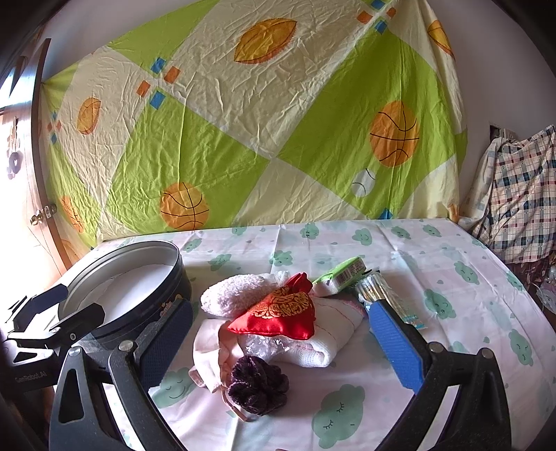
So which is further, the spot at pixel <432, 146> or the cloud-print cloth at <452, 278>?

It would be the spot at pixel <432, 146>.

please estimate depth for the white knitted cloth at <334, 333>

0.203m from the camera.

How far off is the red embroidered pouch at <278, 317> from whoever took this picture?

Its depth is about 0.184m.

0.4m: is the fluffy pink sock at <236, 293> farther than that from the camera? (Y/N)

N

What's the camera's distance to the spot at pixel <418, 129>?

Roughly 0.385m.

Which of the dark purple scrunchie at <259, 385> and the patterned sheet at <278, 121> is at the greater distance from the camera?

The patterned sheet.

